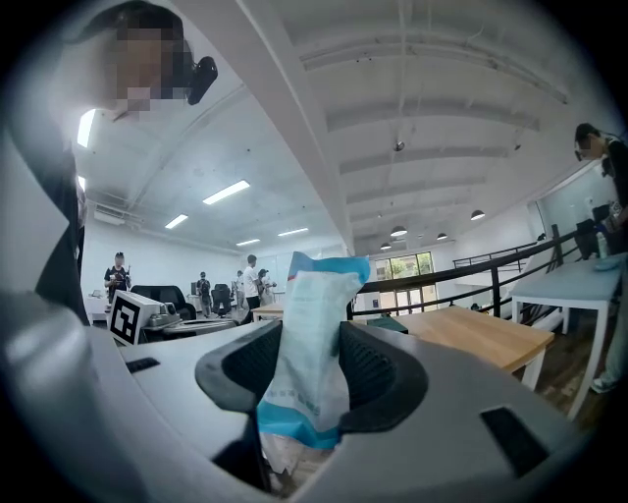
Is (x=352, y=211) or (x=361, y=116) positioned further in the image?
(x=352, y=211)

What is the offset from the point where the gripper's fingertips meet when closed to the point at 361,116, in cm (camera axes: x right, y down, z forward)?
(87.0, -239.2, 189.0)

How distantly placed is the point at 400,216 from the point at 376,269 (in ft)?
9.997

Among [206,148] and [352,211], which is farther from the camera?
[352,211]

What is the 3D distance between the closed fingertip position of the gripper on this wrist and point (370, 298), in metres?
9.538

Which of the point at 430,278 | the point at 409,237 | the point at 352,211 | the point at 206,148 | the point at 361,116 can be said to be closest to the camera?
the point at 430,278

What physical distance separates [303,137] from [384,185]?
429.9 centimetres

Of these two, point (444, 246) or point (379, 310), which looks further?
point (444, 246)

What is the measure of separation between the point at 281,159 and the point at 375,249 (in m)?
6.723

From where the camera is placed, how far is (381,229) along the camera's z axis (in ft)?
24.462

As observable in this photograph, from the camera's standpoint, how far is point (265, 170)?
3.361m

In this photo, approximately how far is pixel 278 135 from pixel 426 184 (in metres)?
4.934

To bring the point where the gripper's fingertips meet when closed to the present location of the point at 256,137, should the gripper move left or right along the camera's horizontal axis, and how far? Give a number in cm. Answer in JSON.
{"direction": "left", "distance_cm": 105.7}

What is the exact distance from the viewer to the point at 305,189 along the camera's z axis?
4381mm

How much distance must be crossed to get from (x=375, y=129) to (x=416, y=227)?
6138mm

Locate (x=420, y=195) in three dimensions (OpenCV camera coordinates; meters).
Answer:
(4.060, -2.086, 4.658)

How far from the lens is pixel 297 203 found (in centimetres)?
521.9

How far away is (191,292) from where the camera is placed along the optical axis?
15.376 ft

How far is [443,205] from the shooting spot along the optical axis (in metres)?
5.029

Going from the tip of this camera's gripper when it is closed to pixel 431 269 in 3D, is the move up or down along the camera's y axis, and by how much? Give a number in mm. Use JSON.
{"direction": "down", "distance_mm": 929}

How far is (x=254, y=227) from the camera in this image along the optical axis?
669.1 cm

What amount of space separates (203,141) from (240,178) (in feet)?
4.559

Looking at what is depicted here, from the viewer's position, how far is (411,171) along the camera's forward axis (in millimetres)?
3632

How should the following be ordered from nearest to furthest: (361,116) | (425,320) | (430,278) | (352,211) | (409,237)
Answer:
(425,320) → (430,278) → (361,116) → (352,211) → (409,237)

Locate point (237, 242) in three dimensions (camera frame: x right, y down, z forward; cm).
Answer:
(-368.6, -42.5, 695.1)

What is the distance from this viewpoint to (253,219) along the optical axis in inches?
236.36

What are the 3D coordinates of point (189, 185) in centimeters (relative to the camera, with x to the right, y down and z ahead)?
(-332.1, -178.3, 318.0)
